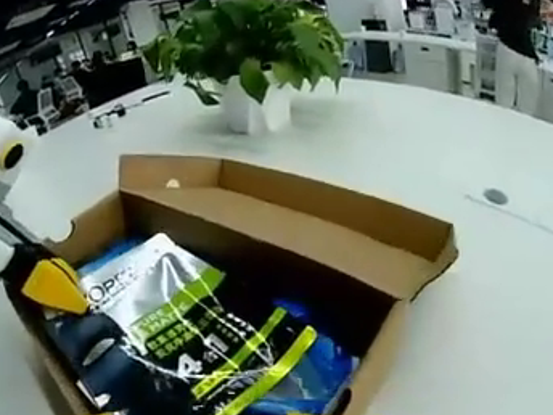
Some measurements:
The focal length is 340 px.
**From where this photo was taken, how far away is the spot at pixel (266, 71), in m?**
0.560 m

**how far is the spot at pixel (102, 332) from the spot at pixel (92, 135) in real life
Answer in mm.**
967 mm

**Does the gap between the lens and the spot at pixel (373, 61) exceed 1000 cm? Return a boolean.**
False

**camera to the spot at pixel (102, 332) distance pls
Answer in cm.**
18.5 cm

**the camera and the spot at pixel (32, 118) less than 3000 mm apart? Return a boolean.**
False

